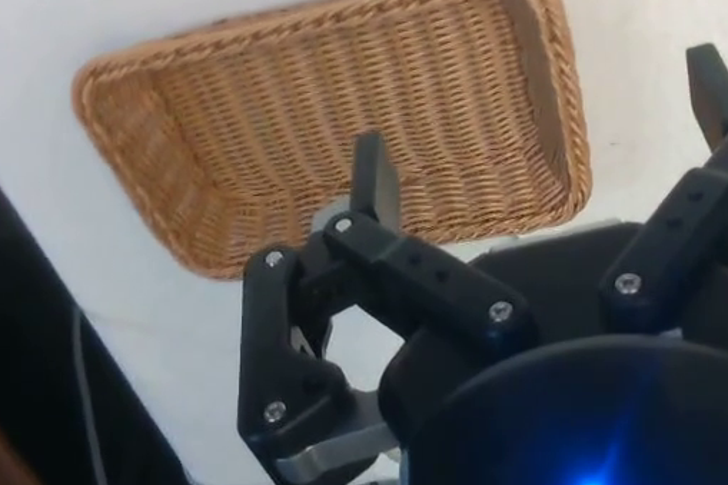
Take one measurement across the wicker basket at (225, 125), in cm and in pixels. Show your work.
True span ≈ 29.4 cm
Edge pixels: (120, 181), (577, 82)
Apparent span = √((577 - 120)² + (181 - 82)²) = 468 px
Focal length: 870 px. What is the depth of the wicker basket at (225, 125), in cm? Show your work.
Depth = focal length × true span / apparent span = 870 × 29.4 / 468 = 54.7 cm
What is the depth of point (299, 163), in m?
0.611
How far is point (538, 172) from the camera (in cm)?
59.5
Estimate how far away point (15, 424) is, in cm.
104.5
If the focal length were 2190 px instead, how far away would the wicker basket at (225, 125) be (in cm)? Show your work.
Depth = focal length × true span / apparent span = 2190 × 29.4 / 468 = 137.6 cm
